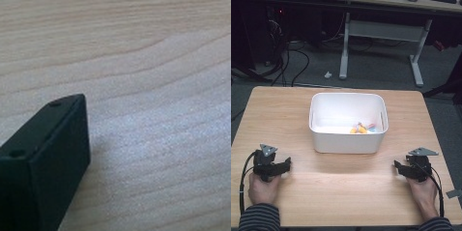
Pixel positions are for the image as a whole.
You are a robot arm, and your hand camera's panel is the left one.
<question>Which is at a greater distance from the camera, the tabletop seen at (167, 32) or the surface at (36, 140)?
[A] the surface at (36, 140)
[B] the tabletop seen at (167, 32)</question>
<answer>[B] the tabletop seen at (167, 32)</answer>
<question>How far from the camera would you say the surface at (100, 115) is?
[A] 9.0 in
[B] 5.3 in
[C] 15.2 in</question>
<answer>[B] 5.3 in</answer>
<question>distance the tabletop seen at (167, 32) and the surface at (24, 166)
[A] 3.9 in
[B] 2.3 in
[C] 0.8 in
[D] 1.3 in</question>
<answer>[A] 3.9 in</answer>
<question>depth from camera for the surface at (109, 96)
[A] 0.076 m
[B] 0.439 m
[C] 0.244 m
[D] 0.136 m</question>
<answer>[D] 0.136 m</answer>
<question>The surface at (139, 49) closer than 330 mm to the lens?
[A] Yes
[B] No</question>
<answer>[A] Yes</answer>
